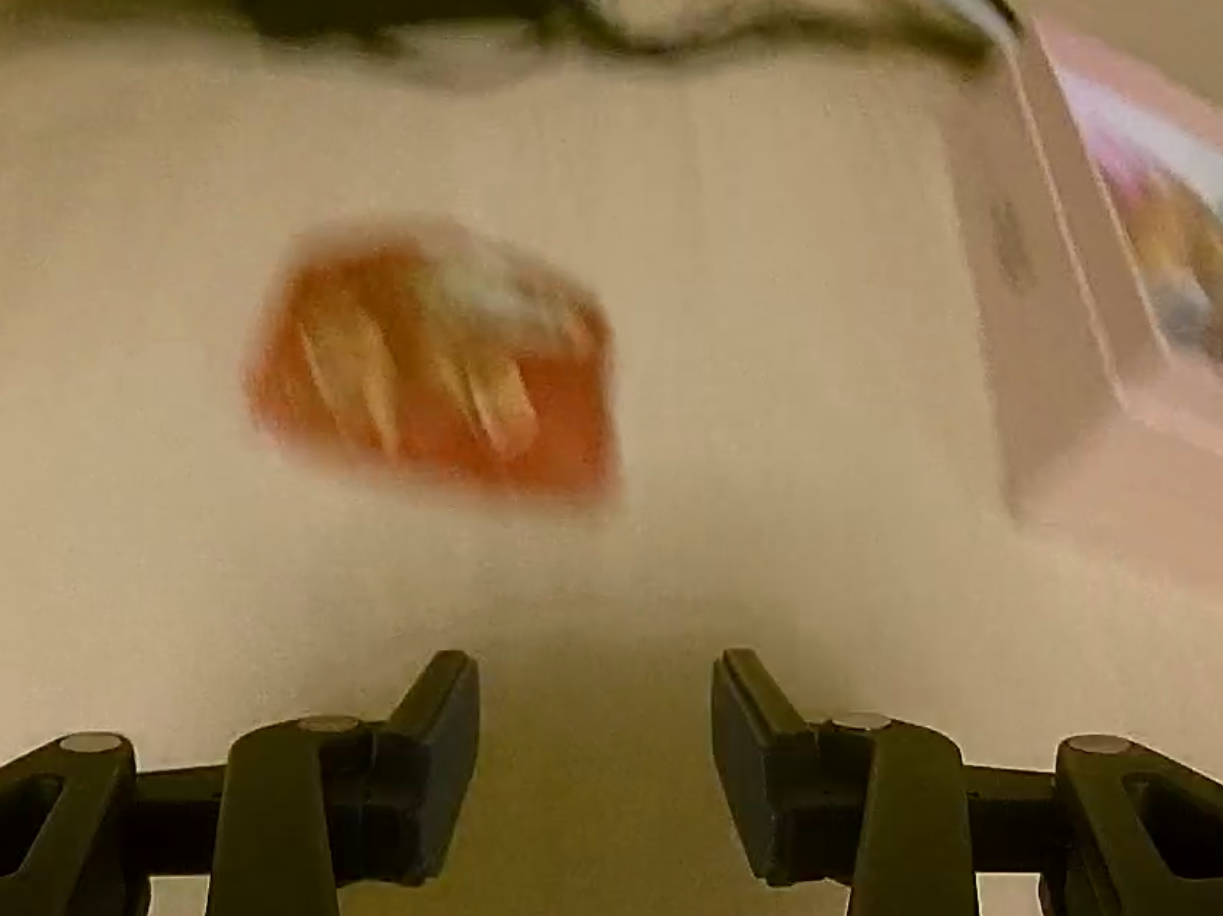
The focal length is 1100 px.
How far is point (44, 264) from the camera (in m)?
0.24
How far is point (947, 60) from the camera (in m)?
0.44
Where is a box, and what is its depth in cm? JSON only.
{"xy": [1140, 446], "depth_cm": 25.6}
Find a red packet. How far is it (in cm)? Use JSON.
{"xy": [446, 354], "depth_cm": 24.0}
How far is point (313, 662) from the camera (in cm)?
20.4
